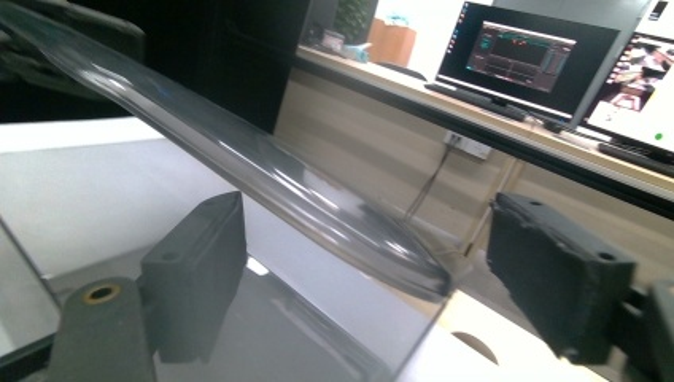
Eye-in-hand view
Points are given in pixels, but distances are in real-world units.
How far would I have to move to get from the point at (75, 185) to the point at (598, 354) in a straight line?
Somewhere around 41.6 cm.

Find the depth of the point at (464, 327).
Approximately 34.6 cm.

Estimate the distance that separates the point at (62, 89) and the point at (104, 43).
That's roughly 4.5 cm.

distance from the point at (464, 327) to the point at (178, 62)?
Somewhere around 137.4 cm.

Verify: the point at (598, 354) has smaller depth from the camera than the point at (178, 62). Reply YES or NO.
YES

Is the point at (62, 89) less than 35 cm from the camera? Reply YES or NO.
YES

